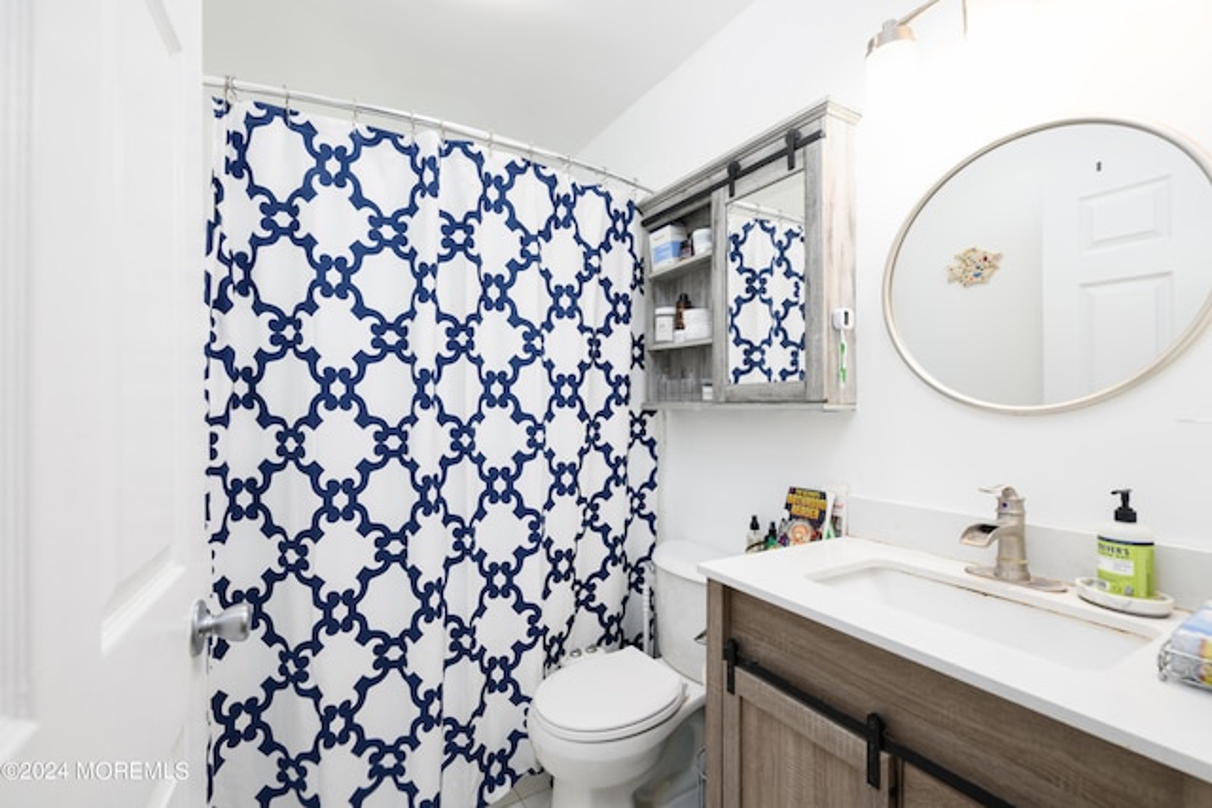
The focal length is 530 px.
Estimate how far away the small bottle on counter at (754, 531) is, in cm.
163.7
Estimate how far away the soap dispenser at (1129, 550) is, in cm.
91.3
